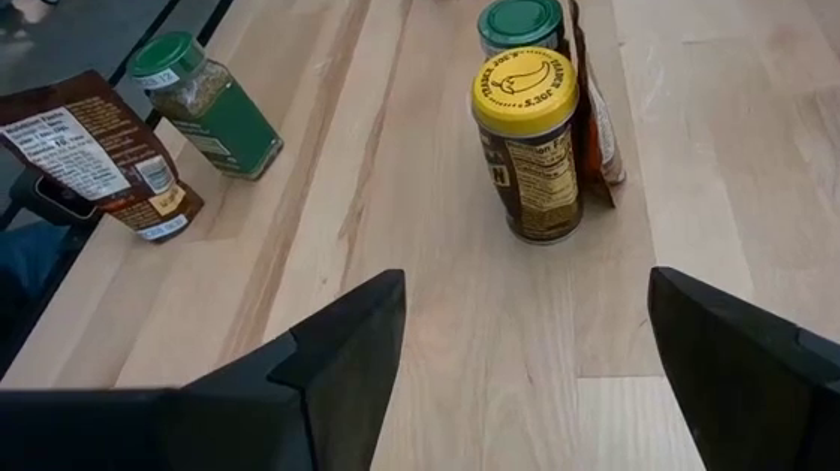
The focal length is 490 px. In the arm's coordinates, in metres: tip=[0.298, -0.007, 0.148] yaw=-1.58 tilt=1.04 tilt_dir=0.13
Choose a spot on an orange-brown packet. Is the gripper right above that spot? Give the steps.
Orange-brown packet: pixel (102, 154)
Spot straight below the gripper: (576, 440)
Offset right in the picture ≈ -0.280 m
Offset up in the picture ≈ 0.163 m
Picture right, in the arm's axes = (cos(yaw), sin(yaw)) = (cos(-1.58), sin(-1.58)) = (-0.009, -1.000)
Picture up, in the arm's axes = (-sin(yaw), cos(yaw)) = (1.000, -0.009)
Move = offset right * picture right + offset up * picture up = -0.280 * (-0.009, -1.000) + 0.163 * (1.000, -0.009) = (0.166, 0.279) m
Target = tip + move = (0.298, -0.007) + (0.166, 0.279) = (0.464, 0.272) m
Length of the move = sqrt(0.166^2 + 0.279^2) = 0.325 m
Lined up (within 0.02 m)? 0.325 >= 0.02, so no
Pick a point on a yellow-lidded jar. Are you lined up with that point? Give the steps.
Yellow-lidded jar: pixel (527, 144)
Spot straight below the gripper: (576, 440)
Offset right in the picture ≈ -0.003 m
Offset up in the picture ≈ 0.103 m
Picture right, in the arm's axes = (cos(yaw), sin(yaw)) = (cos(-1.58), sin(-1.58)) = (-0.009, -1.000)
Picture up, in the arm's axes = (-sin(yaw), cos(yaw)) = (1.000, -0.009)
Move = offset right * picture right + offset up * picture up = -0.003 * (-0.009, -1.000) + 0.103 * (1.000, -0.009) = (0.103, 0.002) m
Target = tip + move = (0.298, -0.007) + (0.103, 0.002) = (0.401, -0.005) m
Length of the move = sqrt(0.103^2 + 0.002^2) = 0.103 m
Lined up (within 0.02 m)? 0.103 >= 0.02, so no
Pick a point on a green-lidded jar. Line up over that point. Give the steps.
Green-lidded jar: pixel (201, 100)
Spot straight below the gripper: (576, 440)
Offset right in the picture ≈ -0.216 m
Offset up in the picture ≈ 0.195 m
Picture right, in the arm's axes = (cos(yaw), sin(yaw)) = (cos(-1.58), sin(-1.58)) = (-0.009, -1.000)
Picture up, in the arm's axes = (-sin(yaw), cos(yaw)) = (1.000, -0.009)
Move = offset right * picture right + offset up * picture up = -0.216 * (-0.009, -1.000) + 0.195 * (1.000, -0.009) = (0.197, 0.214) m
Target = tip + move = (0.298, -0.007) + (0.197, 0.214) = (0.495, 0.207) m
Length of the move = sqrt(0.197^2 + 0.214^2) = 0.291 m
Lined up already (within 0.02 m)? 0.291 >= 0.02, so no
